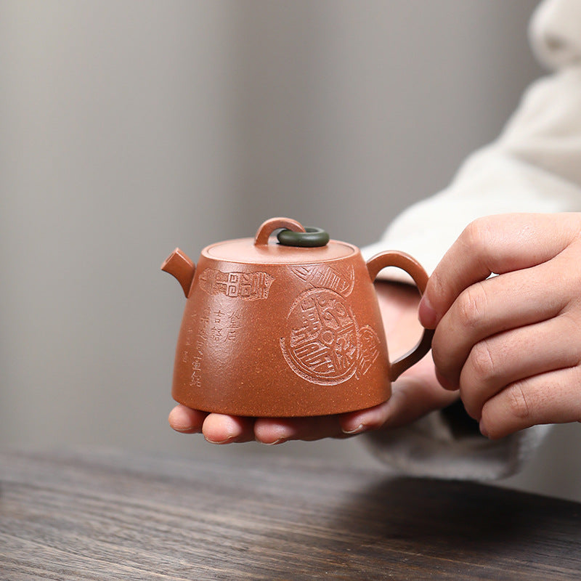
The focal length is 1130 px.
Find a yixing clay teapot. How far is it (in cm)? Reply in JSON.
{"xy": [285, 324], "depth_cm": 42.5}
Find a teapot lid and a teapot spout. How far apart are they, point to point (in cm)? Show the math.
Teapot lid: at (286, 247), depth ≈ 44.8 cm
Teapot spout: at (180, 269), depth ≈ 45.2 cm
Offset across the image ≈ 4.3 cm
Depth offset = 45.2 - 44.8 = 0.4 cm
Straight-line distance = √(offset across the image² + depth offset²) = √(4.3² + 0.4²) = 4.3 cm
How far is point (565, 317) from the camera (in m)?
0.42
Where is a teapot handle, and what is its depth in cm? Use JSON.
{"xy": [420, 284], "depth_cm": 45.9}
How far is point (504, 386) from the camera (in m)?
0.43
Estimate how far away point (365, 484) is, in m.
0.52
